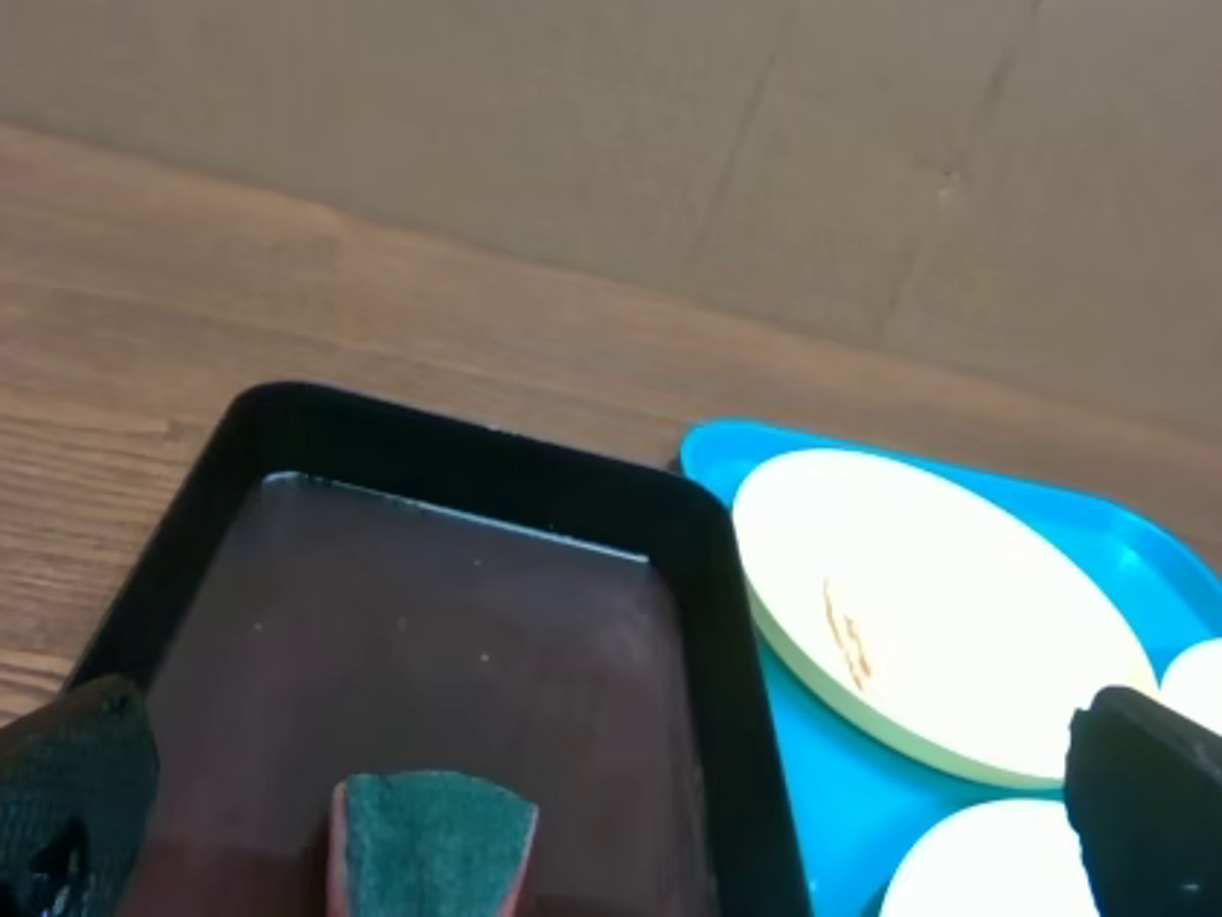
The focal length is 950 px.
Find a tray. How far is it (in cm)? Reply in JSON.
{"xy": [432, 592], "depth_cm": 33.3}
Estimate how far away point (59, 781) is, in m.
0.080
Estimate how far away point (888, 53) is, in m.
0.577
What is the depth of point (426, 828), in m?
0.234
